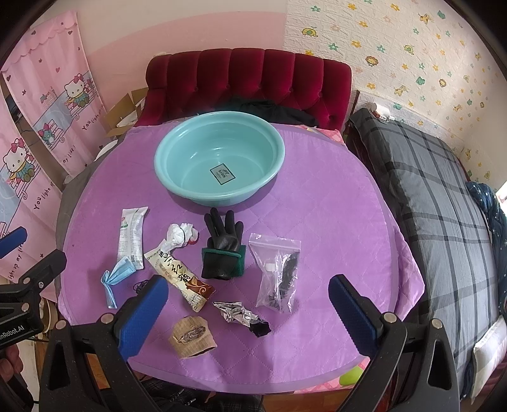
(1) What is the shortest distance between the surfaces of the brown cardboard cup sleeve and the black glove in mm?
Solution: ~70 mm
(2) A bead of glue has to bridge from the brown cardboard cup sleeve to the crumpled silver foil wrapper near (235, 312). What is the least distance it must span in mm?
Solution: ~29 mm
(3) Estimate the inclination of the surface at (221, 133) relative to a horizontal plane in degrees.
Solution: ~62 deg
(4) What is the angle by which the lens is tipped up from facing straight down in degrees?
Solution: ~31 deg
